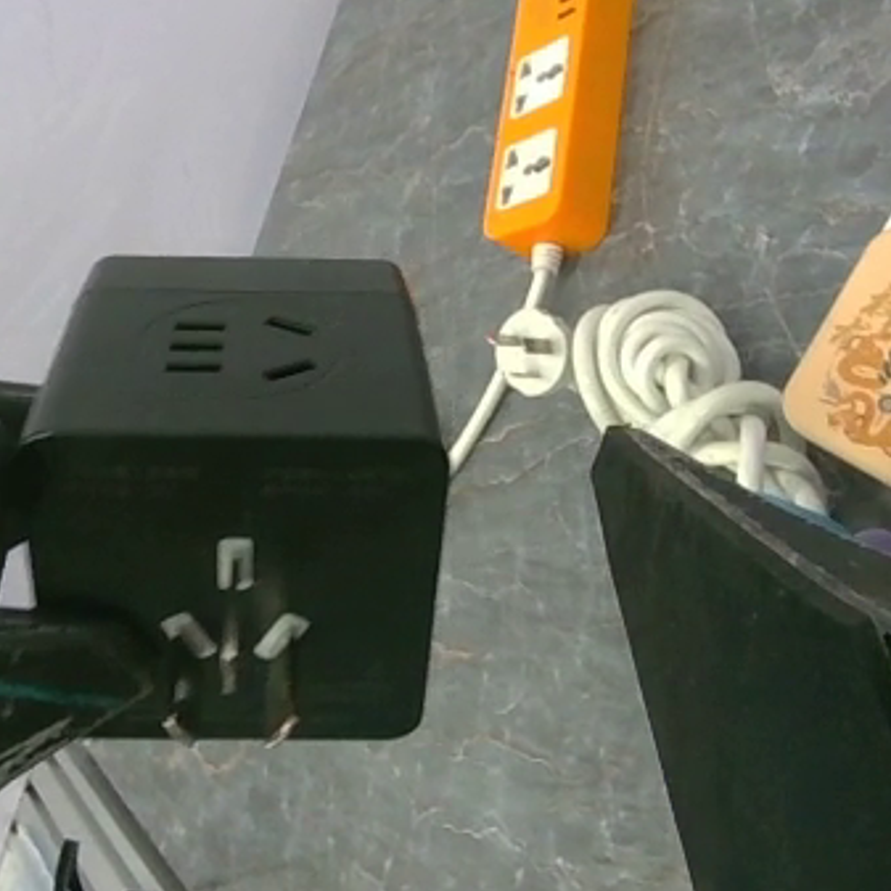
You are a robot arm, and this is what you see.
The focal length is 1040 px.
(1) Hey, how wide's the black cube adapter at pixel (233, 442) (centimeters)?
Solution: About 5.5 cm.
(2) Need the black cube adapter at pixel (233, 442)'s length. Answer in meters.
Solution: Looks like 0.077 m.
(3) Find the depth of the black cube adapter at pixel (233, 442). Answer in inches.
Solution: The black cube adapter at pixel (233, 442) sits about 5.4 in away.
